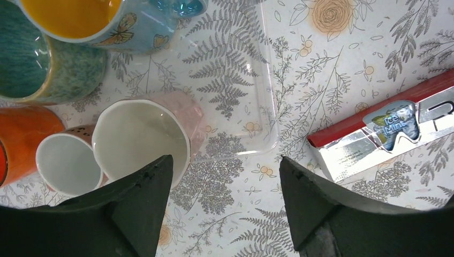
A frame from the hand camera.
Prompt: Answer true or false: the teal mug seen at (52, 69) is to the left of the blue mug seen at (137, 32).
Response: True

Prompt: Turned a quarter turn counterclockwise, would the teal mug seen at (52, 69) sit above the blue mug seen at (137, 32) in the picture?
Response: No

